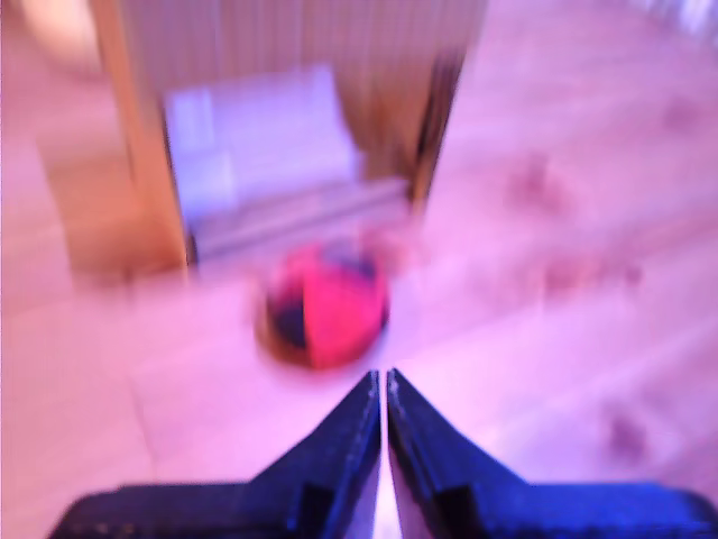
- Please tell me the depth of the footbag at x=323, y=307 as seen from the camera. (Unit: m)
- Looks like 0.213 metres.
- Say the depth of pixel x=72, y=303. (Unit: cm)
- 24.3 centimetres.
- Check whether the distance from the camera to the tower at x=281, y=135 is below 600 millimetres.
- yes
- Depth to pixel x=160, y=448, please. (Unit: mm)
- It's roughly 205 millimetres from the lens.
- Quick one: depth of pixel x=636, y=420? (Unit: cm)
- I'd estimate 23.7 centimetres.
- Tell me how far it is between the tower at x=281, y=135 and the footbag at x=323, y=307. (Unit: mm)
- Roughly 137 millimetres.
